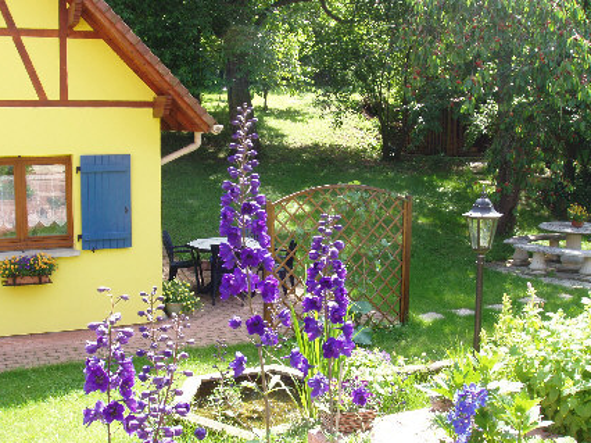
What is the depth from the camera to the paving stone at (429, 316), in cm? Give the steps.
Edge pixels: (420, 319), (442, 314)
Real size parallel to the image plane ~ 27.7 cm
Size in the image = sqrt((442 - 420)**2 + (319 - 314)**2) = 23 px
Focal length ~ 830 px
Distance from the camera = focal length * real size / size in the image = 830 * 27.7 / 23 = 999.6 cm
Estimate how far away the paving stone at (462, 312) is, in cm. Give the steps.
Edge pixels: (451, 312), (474, 312)
Real size parallel to the image plane ~ 30.2 cm
Size in the image = 474 - 451 = 23 px
Distance from the camera = focal length * real size / size in the image = 830 * 30.2 / 23 = 1089.8 cm
